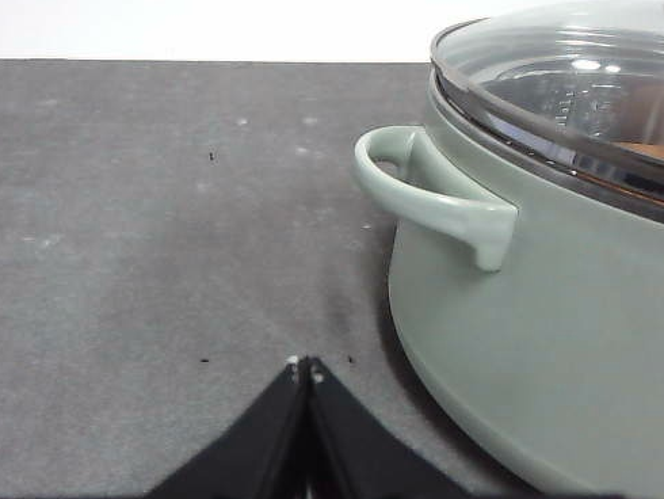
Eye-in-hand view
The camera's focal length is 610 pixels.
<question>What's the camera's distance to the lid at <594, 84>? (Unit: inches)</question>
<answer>13.1 inches.</answer>
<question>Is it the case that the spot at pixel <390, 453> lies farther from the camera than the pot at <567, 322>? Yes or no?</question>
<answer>No.</answer>
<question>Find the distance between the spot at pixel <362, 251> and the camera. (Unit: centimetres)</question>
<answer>39.2 centimetres.</answer>
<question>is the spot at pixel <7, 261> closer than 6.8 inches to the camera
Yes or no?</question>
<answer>No.</answer>
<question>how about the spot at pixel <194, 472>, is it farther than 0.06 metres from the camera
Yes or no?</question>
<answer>Yes.</answer>
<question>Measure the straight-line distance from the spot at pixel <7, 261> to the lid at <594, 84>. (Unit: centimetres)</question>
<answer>34.6 centimetres.</answer>
